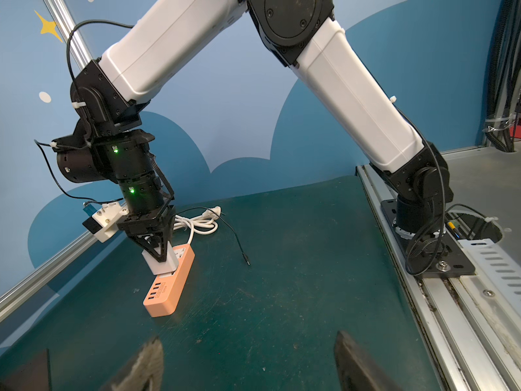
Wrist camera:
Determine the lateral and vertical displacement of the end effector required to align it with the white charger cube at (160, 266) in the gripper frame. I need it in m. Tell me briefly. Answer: Move 0.162 m left and 0.180 m down.
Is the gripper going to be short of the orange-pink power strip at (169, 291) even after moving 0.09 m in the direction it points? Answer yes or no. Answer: yes
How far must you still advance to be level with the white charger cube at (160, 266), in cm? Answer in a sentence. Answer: For the fingertips to be even with the white charger cube at (160, 266), the arm must advance 25.7 cm.
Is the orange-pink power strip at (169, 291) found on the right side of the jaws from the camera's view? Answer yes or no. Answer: no
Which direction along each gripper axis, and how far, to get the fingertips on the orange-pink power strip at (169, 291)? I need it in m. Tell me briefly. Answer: Go 0.135 m left, 0.198 m down and 0.217 m forward.
